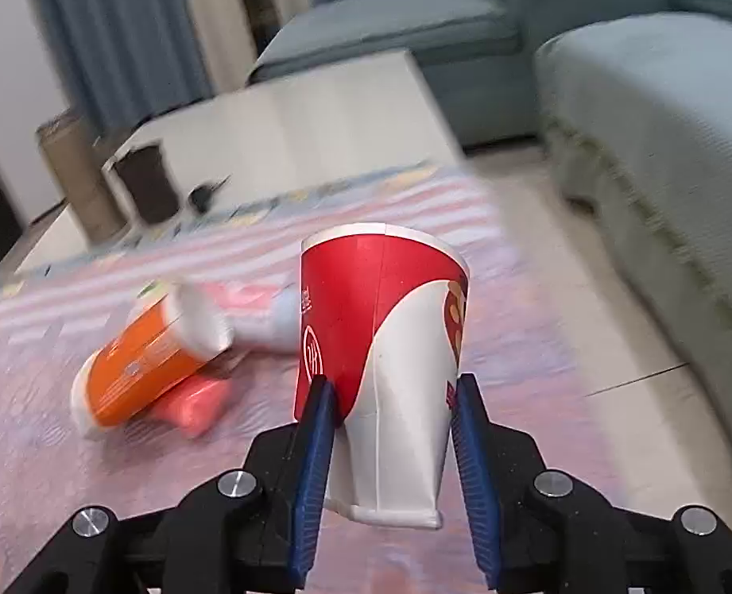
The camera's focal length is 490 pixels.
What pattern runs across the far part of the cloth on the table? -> It has pink and white stripes.
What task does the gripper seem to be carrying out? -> Picking up a paper cup
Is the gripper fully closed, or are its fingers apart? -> Its fingers are apart, with a cup between them.
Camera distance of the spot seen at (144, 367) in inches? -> 11.3 inches
